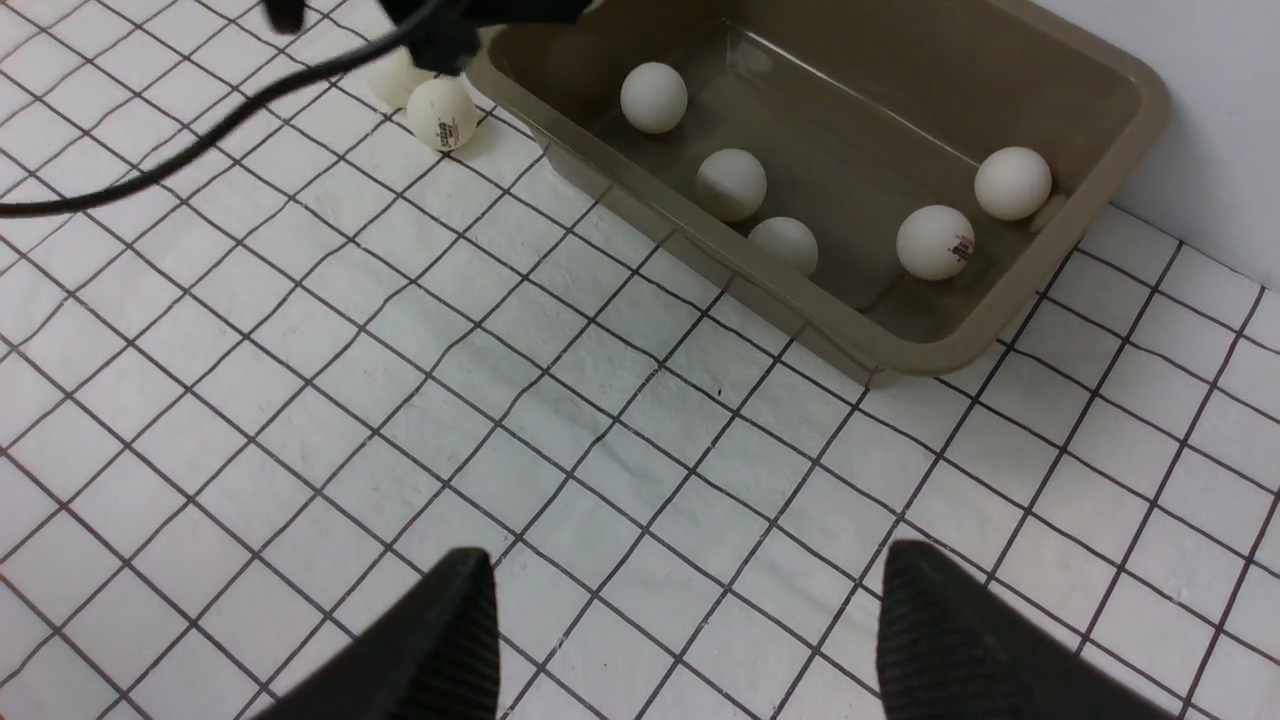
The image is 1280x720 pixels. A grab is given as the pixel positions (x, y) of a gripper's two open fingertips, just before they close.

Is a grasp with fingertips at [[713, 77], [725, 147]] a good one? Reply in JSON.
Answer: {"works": false, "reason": "misses"}

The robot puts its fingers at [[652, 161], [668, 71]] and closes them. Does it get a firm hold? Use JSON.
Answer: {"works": true}

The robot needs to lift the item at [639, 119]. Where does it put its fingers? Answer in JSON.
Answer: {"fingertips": [[613, 108], [696, 114]]}

